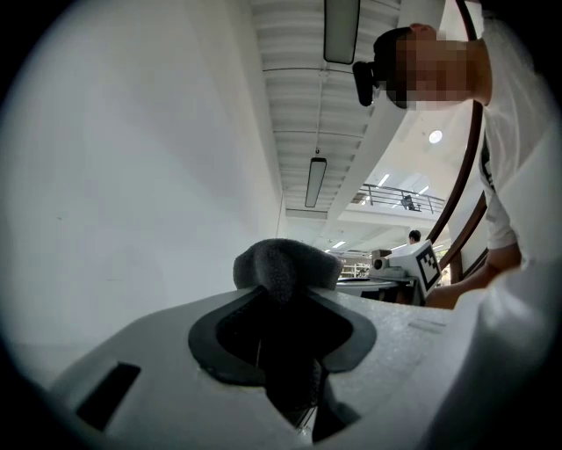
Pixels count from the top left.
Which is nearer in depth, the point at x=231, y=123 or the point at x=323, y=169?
point at x=231, y=123
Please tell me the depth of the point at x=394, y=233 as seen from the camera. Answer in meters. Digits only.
3.54
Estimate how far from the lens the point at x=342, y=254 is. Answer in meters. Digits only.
6.56
